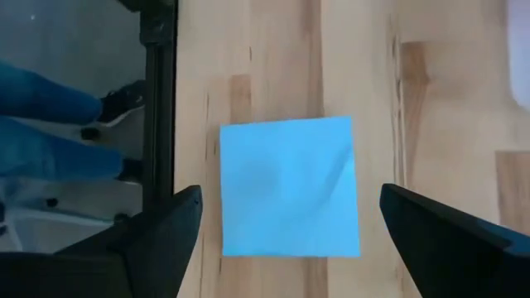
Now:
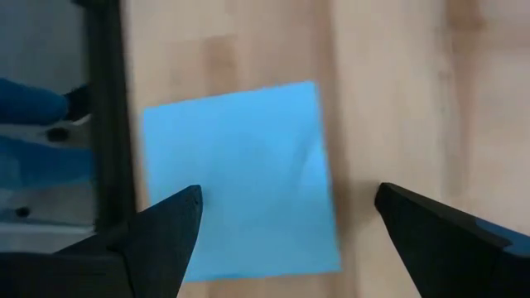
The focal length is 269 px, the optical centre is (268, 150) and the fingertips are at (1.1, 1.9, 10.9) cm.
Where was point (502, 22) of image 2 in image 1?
[444, 79]
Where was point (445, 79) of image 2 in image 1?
[399, 116]
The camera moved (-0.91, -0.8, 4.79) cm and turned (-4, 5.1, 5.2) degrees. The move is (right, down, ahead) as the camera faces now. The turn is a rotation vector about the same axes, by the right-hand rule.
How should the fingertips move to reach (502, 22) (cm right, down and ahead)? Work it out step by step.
Match in image 1: (444, 79)
Lens distortion: small
With the camera's turn undone = (444, 79) rotated by (4, -5.1, -5.2) degrees = (407, 48)
Disparity in x = 407 - 502 = -95 px
Pixels from centre = 407 - 268 = 139 px
Depth = (focal length × move right - pixels from centre × move ahead) / disparity = (269 × (-0.91) - 139 × 4.79) / (-95) = (-244.79 - 665.81) / (-95) = -910.6 / (-95) = 9.6 cm
Right of the camera = (x - centre x) × depth / focal length = (502 - 268) × 9.6 / 269 = 8.4 cm
Down from the camera = (y - centre y) × depth / focal length = (22 - 150) × 9.6 / 269 = -4.6 cm
From the fingertips = (right, down, depth) - fingertips = (8.4, -4.6, 9.6) - (1.1, 1.9, 10.9) = (7.3, -6.5, -1.3) cm
If I closed now, would that point be between the fingertips? no
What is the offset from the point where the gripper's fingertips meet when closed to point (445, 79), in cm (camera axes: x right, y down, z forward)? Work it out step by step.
Match in image 1: (399, 116)
Lens distortion: small
With the camera's turn undone = (399, 116) rotated by (4, -5.1, -5.2) degrees = (368, 88)
Disparity in x = 368 - 445 = -77 px
Pixels from centre = 368 - 268 = 100 px
Depth = (focal length × move right - pixels from centre × move ahead) / disparity = (269 × (-0.91) - 100 × 4.79) / (-77) = (-244.79 - 479) / (-77) = -723.79 / (-77) = 9.4 cm
Right of the camera = (x - centre x) × depth / focal length = (445 - 268) × 9.4 / 269 = 6.2 cm
Down from the camera = (y - centre y) × depth / focal length = (79 - 150) × 9.4 / 269 = -2.5 cm
From the fingertips = (right, down, depth) - fingertips = (6.2, -2.5, 9.4) - (1.1, 1.9, 10.9) = (5.1, -4.4, -1.5) cm
If I closed now, would that point be between the fingertips? no
